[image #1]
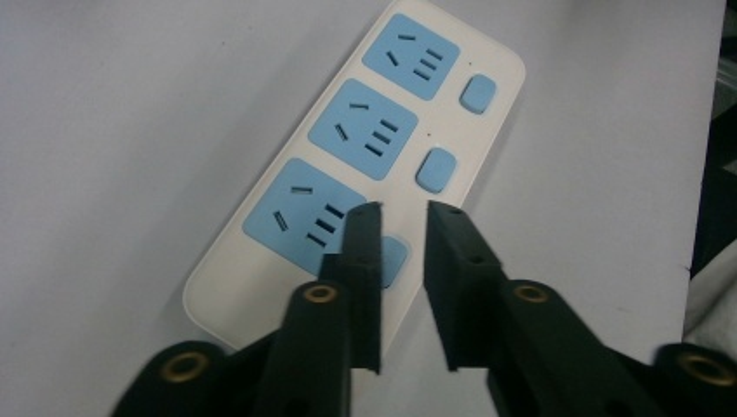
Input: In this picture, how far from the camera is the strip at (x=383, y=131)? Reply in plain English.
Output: The distance between the lens and the strip at (x=383, y=131) is 5.9 in.
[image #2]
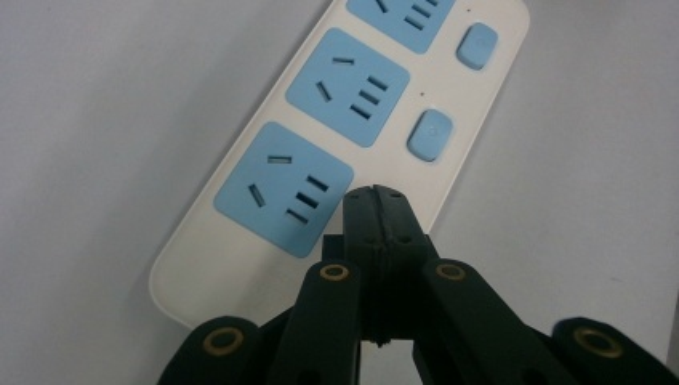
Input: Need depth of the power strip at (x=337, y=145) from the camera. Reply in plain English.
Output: The distance between the camera and the power strip at (x=337, y=145) comes out to 4.6 in.
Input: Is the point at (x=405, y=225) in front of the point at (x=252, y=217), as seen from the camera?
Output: yes
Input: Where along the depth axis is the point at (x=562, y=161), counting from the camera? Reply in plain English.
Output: From the lens, the point at (x=562, y=161) is about 6.4 in away.
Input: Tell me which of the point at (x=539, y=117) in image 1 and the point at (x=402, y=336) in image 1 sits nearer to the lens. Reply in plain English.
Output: Between the point at (x=539, y=117) in image 1 and the point at (x=402, y=336) in image 1, the one more in the foreground is the point at (x=402, y=336) in image 1.
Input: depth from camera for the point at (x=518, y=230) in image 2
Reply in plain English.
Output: The camera depth at the point at (x=518, y=230) in image 2 is 6.0 in.
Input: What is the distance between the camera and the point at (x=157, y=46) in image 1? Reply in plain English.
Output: The distance from the camera to the point at (x=157, y=46) in image 1 is 7.1 in.
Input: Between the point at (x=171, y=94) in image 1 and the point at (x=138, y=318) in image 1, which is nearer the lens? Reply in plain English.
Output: Looking at the point at (x=138, y=318) in image 1 and the point at (x=171, y=94) in image 1, what sits nearer the lens is the point at (x=138, y=318) in image 1.
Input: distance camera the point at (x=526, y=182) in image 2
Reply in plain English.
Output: Looking through the camera, the point at (x=526, y=182) in image 2 is about 6.2 in away.
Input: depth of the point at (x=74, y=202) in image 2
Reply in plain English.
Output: Relative to the camera, the point at (x=74, y=202) in image 2 sits at a depth of 5.1 in.
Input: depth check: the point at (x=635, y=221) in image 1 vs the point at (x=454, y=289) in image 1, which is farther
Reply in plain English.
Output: Measured from the camera, the farther of the point at (x=635, y=221) in image 1 and the point at (x=454, y=289) in image 1 is the point at (x=635, y=221) in image 1.
